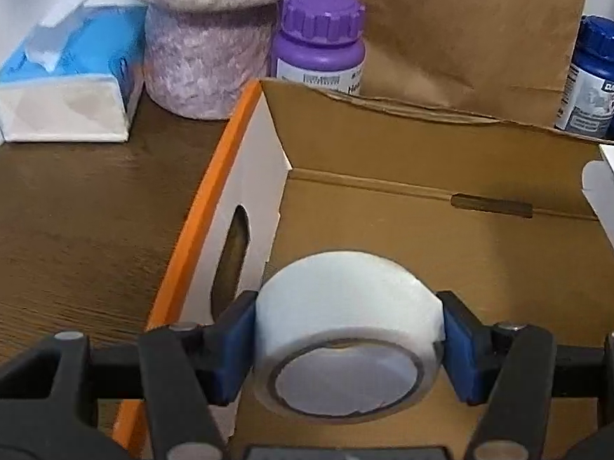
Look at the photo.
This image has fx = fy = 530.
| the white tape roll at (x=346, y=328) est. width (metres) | 0.045 |
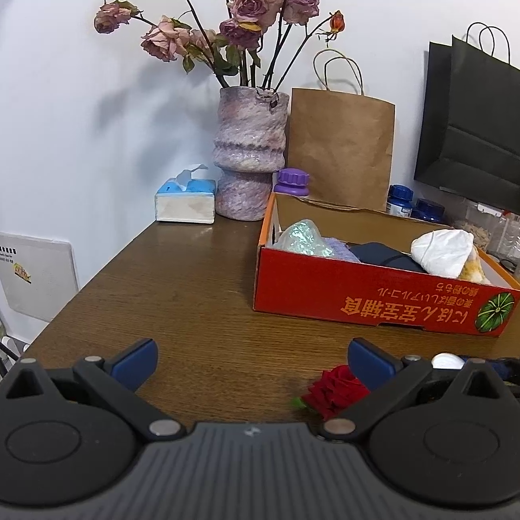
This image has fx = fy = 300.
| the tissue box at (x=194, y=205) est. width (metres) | 0.066 |
